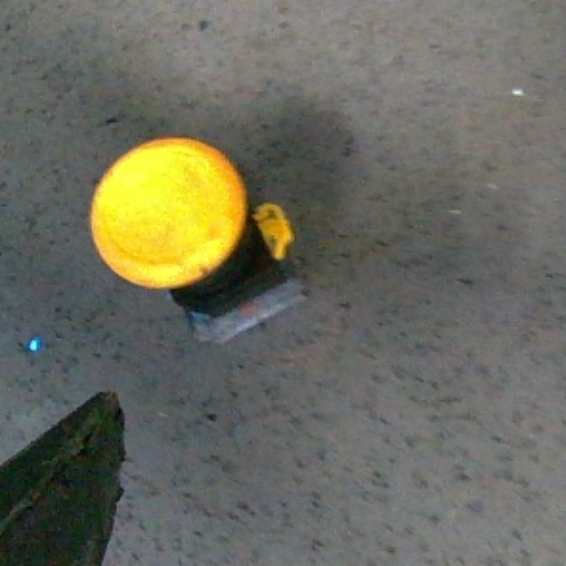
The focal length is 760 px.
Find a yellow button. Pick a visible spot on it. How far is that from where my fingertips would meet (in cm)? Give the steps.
Where the fingertips would meet: at (437, 419), depth: about 10.0 cm
Yellow button: at (171, 209), depth: about 18.3 cm
Ahead = object depth - fingertip depth = 18.3 - 10.0 = 8.3 cm
Right of the fingertips: about -5.7 cm
Down from the fingertips: about -3.2 cm
Straight-line distance = sqrt(ahead^2 + right^2 + down^2) = sqrt(8.3^2 + (-5.7)^2 + (-3.2)^2) = 10.6 cm
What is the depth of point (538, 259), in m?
0.243
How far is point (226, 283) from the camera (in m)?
0.202
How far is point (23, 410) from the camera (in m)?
0.247
